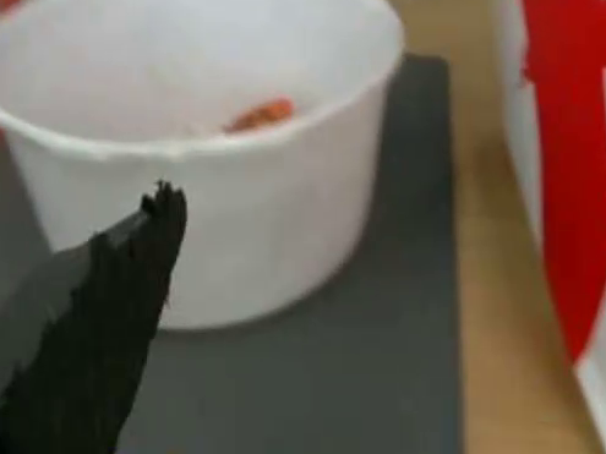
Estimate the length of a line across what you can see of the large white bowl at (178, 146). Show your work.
True size ≈ 17.0 cm
Endpoints: (20, 170), (381, 116)
Size in the image = √((381 − 20)² + (170 − 116)²) = 365 px
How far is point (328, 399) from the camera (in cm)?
29.0
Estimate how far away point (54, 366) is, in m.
0.078
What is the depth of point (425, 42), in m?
0.610
